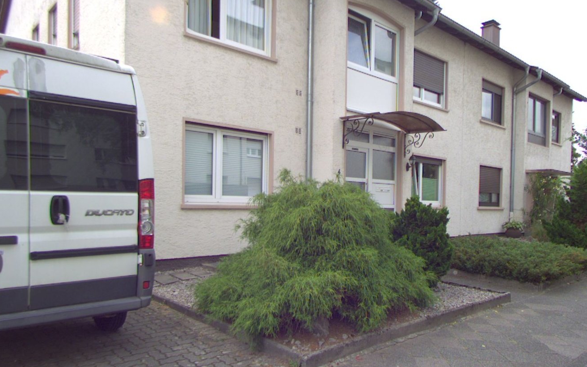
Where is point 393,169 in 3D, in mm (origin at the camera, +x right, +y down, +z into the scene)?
(2386, -321, 10638)

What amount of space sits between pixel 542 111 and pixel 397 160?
1036 centimetres

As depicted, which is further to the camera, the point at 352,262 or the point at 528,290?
the point at 528,290

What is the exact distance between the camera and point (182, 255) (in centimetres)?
726

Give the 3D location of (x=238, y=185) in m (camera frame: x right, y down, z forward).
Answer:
(-1.04, 0.05, 8.38)

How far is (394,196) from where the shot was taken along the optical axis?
1039 cm

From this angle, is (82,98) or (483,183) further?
(483,183)

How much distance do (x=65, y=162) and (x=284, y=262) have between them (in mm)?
2040

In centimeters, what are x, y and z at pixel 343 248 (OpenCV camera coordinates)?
(50, 62, 439)

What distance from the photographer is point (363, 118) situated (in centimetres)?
946

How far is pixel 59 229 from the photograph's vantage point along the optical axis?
348 centimetres

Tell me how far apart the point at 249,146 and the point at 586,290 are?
6.38 metres

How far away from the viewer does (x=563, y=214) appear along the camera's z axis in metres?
12.9

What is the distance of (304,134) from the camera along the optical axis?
363 inches

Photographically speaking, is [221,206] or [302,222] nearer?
[302,222]

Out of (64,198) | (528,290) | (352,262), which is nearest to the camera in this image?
(64,198)

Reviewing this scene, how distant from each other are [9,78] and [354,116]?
685 cm

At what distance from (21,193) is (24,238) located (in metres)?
0.32

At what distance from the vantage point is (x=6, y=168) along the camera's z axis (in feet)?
10.6

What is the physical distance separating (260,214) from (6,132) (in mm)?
2661

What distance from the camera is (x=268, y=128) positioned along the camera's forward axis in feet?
28.2

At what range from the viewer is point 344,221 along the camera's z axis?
14.9 feet

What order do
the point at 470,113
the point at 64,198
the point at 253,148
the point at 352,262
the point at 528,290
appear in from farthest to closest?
the point at 470,113 → the point at 253,148 → the point at 528,290 → the point at 352,262 → the point at 64,198
